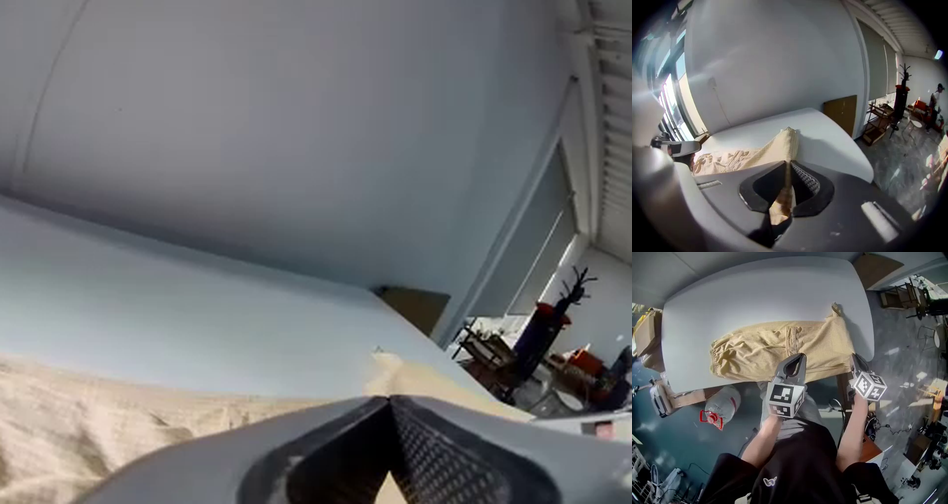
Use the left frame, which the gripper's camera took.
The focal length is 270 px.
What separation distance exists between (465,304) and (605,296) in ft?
14.875

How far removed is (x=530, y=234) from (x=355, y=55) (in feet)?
8.203

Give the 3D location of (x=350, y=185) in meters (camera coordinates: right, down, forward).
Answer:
(0.096, -0.195, 0.769)

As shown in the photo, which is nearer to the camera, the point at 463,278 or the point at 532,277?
the point at 463,278

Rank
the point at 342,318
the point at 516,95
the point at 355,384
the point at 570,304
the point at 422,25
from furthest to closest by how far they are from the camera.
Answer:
the point at 570,304 > the point at 516,95 > the point at 422,25 > the point at 342,318 > the point at 355,384

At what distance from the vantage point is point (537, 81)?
95.1 cm

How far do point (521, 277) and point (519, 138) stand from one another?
2.071 m

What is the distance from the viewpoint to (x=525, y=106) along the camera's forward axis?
99.3 cm

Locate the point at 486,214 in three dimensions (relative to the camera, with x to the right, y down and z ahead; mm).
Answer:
(884, -218, 1207)

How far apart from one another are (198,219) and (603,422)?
2.425 feet

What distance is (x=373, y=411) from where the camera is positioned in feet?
0.287

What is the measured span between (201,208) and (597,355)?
6124 mm

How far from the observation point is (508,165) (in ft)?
3.708

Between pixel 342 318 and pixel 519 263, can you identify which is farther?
pixel 519 263

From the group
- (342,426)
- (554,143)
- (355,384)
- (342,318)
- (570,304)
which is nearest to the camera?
(342,426)

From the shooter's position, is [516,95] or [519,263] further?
[519,263]

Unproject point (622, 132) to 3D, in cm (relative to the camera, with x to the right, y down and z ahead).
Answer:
(255.8, -115.9, 124.9)

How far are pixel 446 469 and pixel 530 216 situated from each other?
265.4cm

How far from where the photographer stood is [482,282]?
1.457 metres

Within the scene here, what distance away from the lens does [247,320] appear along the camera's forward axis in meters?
0.406

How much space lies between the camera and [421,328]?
130.4 cm

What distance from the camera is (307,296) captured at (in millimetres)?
564

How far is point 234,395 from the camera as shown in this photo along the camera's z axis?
260 millimetres
